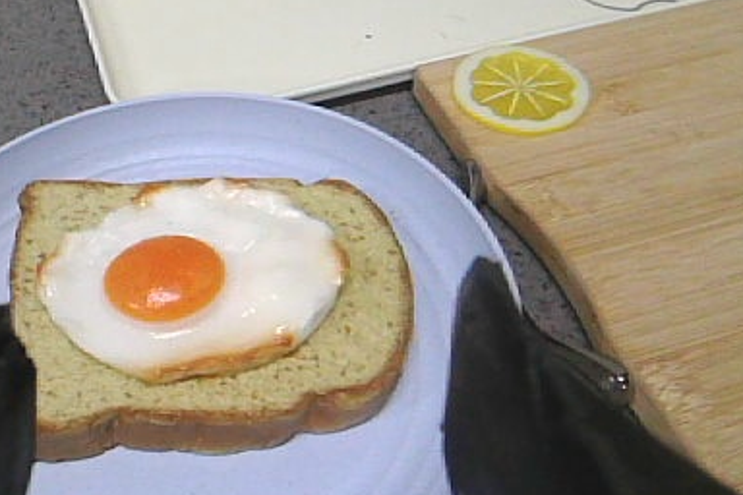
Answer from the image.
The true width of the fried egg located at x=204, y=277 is 104mm.
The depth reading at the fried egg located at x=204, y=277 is 318mm.
